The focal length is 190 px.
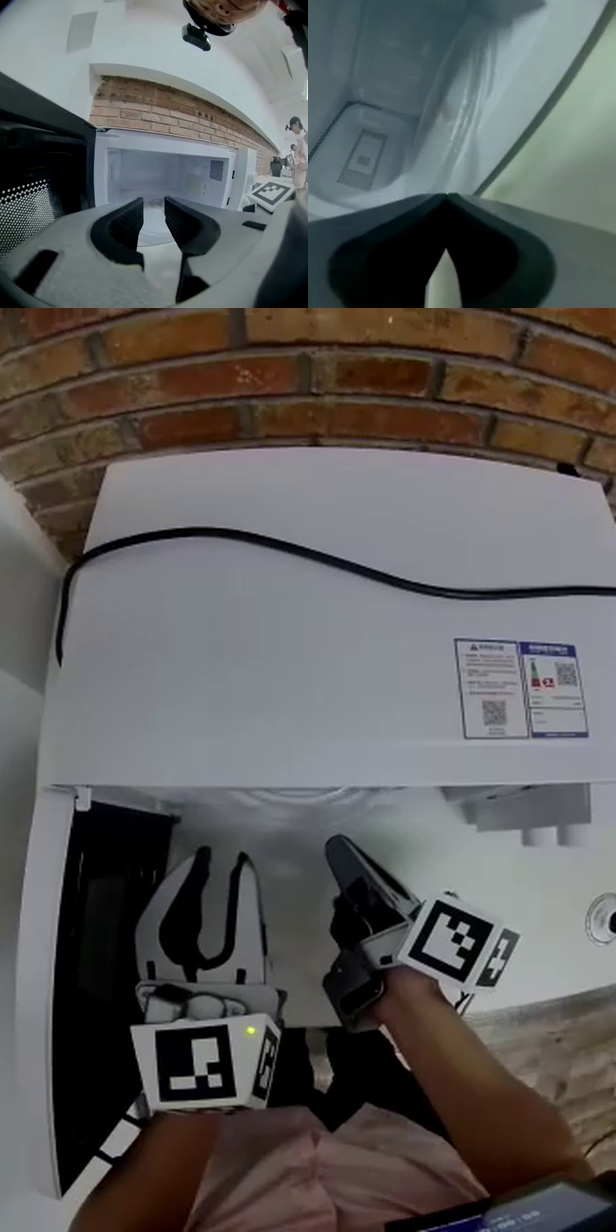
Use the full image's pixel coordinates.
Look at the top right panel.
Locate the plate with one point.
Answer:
(464, 96)

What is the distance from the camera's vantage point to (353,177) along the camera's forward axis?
28.8 cm

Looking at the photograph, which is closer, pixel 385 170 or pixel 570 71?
pixel 570 71

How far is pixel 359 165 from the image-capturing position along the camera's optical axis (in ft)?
1.011

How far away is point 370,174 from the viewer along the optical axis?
1.006ft

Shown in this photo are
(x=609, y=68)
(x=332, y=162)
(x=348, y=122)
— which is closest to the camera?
(x=609, y=68)

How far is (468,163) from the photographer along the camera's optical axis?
0.471 ft

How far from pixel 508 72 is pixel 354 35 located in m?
0.321

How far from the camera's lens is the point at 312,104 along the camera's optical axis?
216 mm

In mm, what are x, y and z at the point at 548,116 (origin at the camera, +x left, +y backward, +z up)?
(-60, -123, 24)

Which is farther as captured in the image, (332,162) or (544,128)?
(332,162)

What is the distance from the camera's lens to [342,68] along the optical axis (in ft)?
0.914

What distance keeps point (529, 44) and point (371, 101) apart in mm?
387

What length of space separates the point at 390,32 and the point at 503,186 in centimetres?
32.6

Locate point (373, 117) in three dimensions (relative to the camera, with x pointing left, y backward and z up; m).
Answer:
(0.194, -0.376, 0.074)

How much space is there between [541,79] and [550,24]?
0.102 feet

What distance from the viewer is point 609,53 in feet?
0.263

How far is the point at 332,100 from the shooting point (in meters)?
0.281
